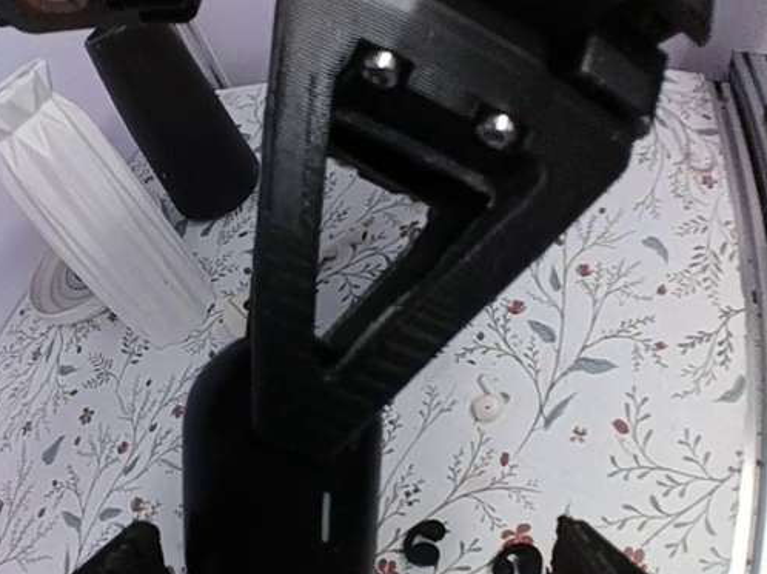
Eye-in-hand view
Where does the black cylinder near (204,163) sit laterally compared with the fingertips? 14 cm to the left
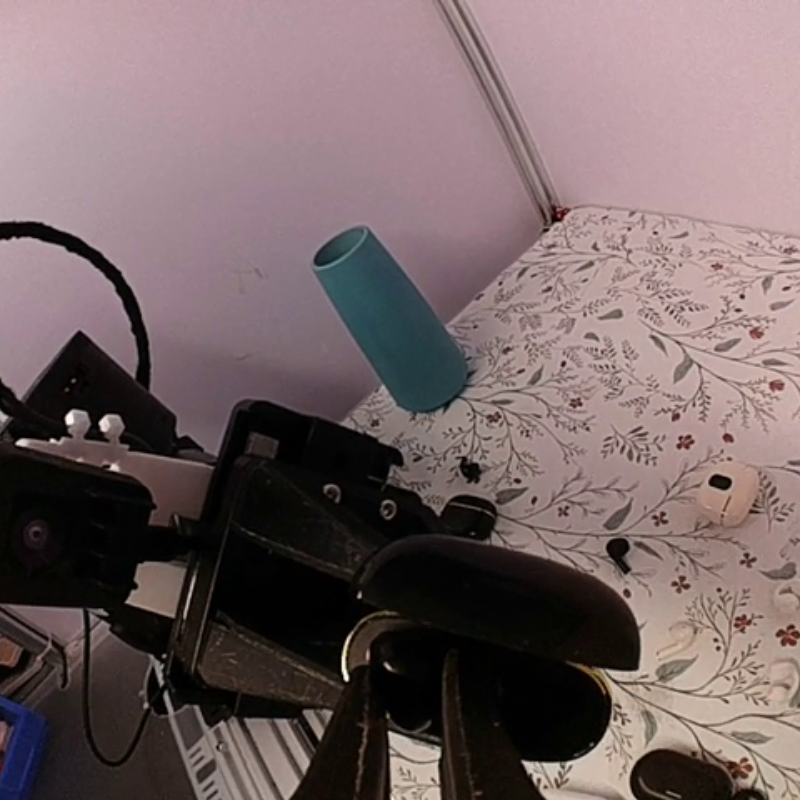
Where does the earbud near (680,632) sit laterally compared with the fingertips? 19 cm to the right
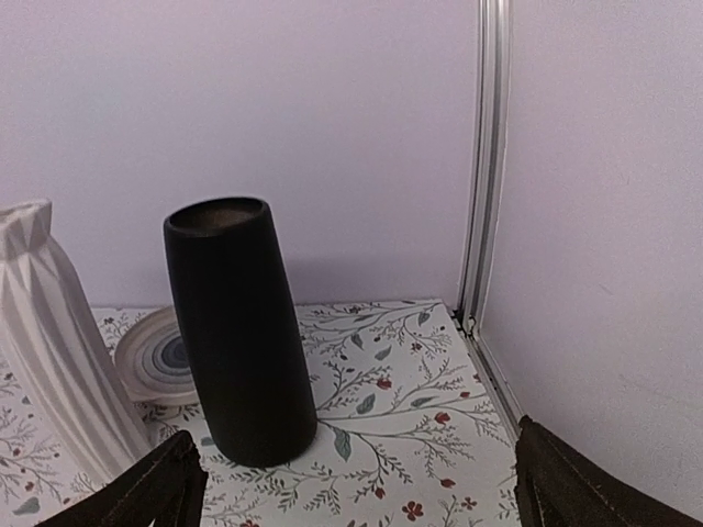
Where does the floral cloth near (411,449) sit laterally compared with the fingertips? 5 cm to the right
